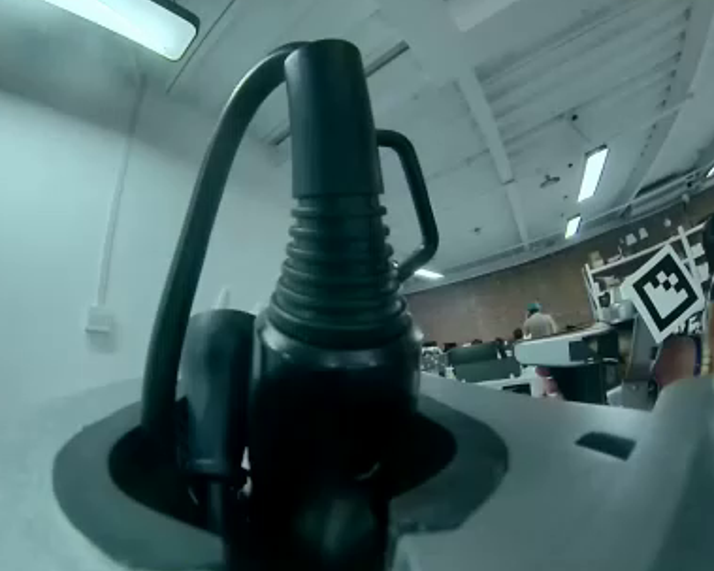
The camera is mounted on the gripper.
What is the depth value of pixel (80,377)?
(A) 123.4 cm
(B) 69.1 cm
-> B
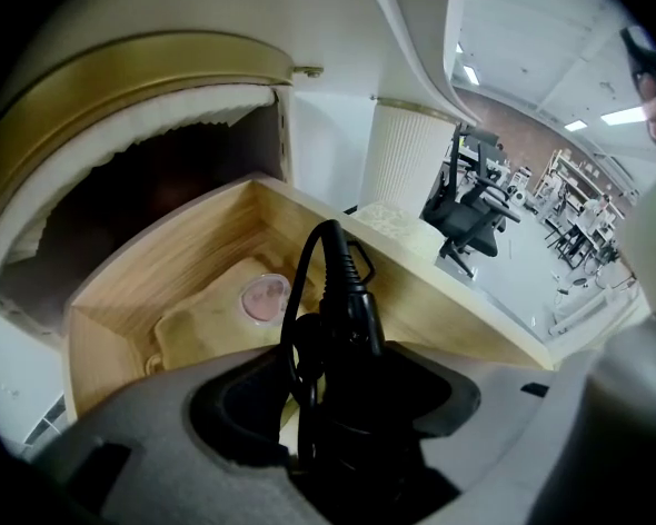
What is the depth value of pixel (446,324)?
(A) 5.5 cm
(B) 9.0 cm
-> B
